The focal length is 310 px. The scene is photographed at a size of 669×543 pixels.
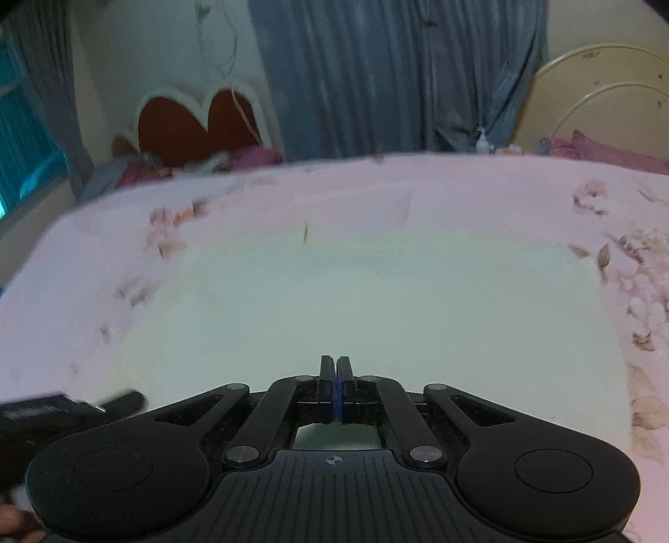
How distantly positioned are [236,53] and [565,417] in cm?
184.9

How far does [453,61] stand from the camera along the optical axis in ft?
3.33

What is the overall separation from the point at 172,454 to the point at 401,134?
149.2 cm

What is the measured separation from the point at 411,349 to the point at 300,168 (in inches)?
14.34

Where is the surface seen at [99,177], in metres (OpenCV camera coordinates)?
(-1.507, -0.708, 1.478)

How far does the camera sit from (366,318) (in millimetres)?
220

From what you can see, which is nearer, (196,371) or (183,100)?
(196,371)

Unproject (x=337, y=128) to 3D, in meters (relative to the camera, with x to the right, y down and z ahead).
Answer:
(0.013, -0.773, 1.367)

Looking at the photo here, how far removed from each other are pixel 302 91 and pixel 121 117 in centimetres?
142.4

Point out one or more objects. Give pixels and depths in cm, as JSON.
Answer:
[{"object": "floral bed", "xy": [481, 196], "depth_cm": 31.5}, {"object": "pale green cloth", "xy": [376, 318], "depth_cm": 21.9}]

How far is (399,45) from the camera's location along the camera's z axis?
100.5 cm

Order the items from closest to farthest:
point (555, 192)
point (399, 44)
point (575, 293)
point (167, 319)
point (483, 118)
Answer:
point (575, 293)
point (167, 319)
point (555, 192)
point (399, 44)
point (483, 118)

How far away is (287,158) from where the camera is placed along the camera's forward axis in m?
1.56

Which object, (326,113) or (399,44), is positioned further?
(326,113)

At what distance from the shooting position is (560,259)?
222 millimetres

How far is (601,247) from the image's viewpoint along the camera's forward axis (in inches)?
8.71

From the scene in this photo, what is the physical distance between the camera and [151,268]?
0.34 meters

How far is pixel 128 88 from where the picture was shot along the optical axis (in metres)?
1.43
